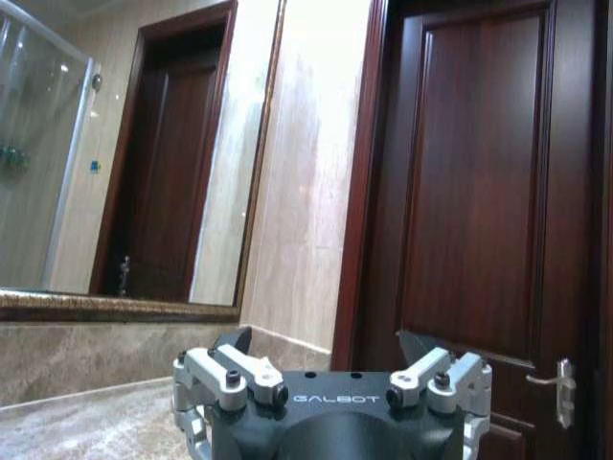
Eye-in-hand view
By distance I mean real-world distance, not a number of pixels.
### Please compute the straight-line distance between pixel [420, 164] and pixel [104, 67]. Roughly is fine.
~198 centimetres

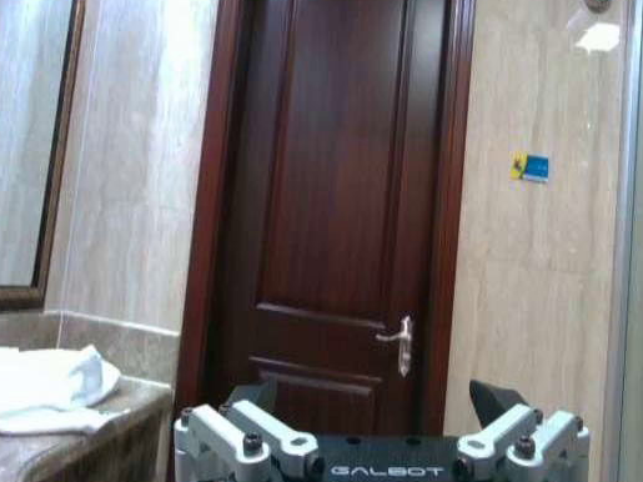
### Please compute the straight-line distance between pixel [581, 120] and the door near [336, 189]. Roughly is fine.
~81 centimetres

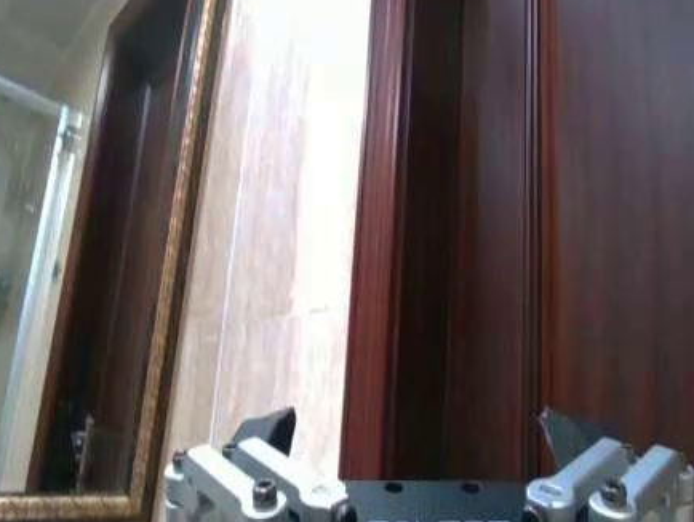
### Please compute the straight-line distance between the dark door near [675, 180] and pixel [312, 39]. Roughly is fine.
~63 centimetres

